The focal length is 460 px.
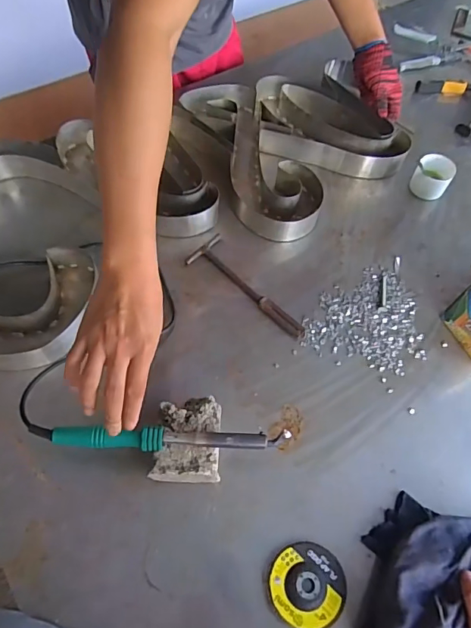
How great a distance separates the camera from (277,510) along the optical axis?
22.82 inches

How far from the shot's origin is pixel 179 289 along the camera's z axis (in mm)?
727

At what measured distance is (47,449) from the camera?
1.984ft

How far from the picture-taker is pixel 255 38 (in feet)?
6.370

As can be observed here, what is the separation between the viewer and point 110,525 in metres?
0.564

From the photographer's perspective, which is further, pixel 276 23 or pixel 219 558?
pixel 276 23

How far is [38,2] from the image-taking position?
1.483 meters

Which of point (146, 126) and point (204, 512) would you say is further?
point (204, 512)

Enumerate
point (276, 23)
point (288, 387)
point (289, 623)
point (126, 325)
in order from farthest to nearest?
point (276, 23)
point (288, 387)
point (289, 623)
point (126, 325)

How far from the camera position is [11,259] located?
2.412ft

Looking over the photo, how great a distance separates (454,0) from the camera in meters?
1.212

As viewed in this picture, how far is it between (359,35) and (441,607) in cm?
94.8

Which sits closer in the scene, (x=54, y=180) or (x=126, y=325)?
(x=126, y=325)

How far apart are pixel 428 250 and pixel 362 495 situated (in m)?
0.438

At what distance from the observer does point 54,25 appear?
1.546 m

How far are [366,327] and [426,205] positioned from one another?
314 mm

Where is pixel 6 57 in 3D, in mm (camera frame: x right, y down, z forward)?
(-786, -880, 1569)

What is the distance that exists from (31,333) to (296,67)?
79.6 cm

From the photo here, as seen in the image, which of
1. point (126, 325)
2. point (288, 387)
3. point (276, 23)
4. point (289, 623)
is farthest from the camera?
point (276, 23)

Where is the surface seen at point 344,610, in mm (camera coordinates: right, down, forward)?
(127, 345, 531)

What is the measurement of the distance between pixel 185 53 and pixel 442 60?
2.042 ft

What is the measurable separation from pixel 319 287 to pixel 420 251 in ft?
0.671

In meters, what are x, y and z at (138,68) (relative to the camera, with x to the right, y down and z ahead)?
(-0.101, -0.256, 0.476)
